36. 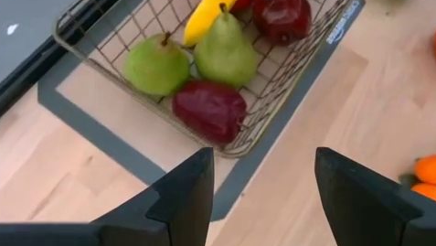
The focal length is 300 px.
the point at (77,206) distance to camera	14 inches
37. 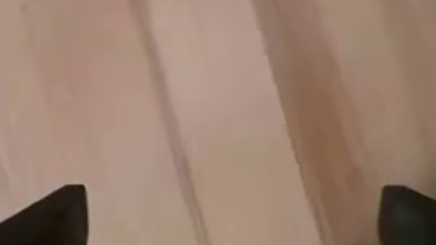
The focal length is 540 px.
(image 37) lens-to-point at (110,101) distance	9 inches
